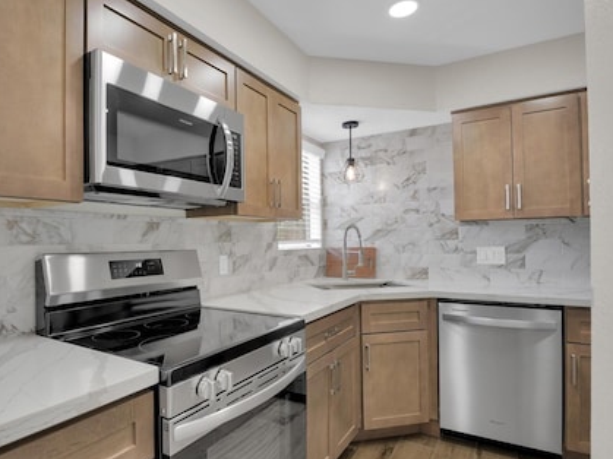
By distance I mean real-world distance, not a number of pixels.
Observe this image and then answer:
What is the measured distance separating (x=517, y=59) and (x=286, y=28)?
60.4 inches

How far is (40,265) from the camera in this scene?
137cm

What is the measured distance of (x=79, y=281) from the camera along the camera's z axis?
1454mm

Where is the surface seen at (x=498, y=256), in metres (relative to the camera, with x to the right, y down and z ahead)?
(1.36, 0.20, 3.18)

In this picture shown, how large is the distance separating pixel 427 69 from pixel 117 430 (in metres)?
3.00

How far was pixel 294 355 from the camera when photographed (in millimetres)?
1667

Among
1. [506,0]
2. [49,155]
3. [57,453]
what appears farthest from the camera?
[506,0]

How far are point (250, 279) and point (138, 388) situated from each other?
5.40 feet

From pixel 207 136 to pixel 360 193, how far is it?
2.13m

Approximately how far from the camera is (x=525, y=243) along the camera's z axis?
10.2 feet

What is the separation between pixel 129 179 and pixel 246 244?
4.36 feet

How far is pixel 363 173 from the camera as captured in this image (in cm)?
363

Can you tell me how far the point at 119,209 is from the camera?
1.65 m

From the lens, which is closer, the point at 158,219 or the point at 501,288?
the point at 158,219

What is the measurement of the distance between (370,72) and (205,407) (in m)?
2.53

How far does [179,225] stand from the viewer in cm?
204

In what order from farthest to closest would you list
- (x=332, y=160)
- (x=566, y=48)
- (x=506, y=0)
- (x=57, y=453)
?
1. (x=332, y=160)
2. (x=566, y=48)
3. (x=506, y=0)
4. (x=57, y=453)

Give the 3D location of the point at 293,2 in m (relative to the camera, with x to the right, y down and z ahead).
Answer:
(-0.08, -1.20, 2.19)

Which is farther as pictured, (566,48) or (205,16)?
(566,48)

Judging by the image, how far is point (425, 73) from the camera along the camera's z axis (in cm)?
308

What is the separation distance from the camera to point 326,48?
2.74m

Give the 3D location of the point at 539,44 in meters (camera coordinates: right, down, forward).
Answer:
(1.43, -1.16, 2.82)

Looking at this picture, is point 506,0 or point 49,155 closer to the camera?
point 49,155
